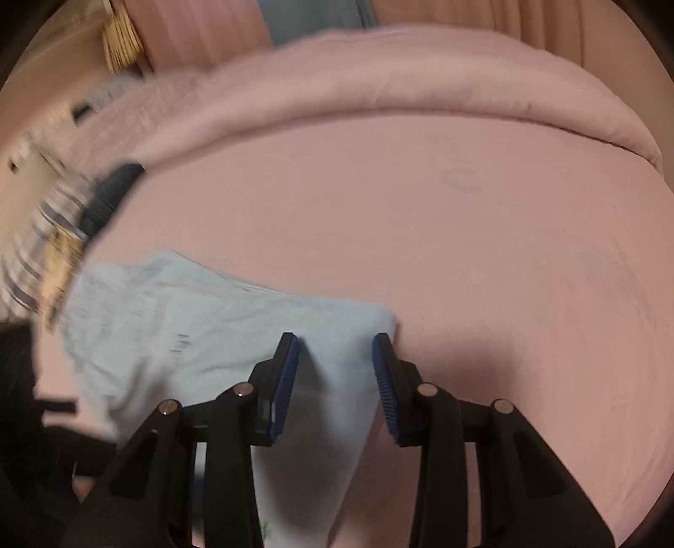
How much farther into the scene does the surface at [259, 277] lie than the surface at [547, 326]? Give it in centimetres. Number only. 8.3
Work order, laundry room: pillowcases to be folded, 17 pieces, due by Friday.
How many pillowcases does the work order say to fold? The work order says to fold 17 pillowcases.
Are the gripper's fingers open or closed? They are open.
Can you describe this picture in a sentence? A black two-fingered gripper reaches toward a light blue piece of fabric lying on a pink-covered surface that looks like a bed, with some blurry items off to the left.
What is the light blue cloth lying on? The light blue cloth is lying on the pink sheet.
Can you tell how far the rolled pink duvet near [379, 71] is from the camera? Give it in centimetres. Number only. 28.9
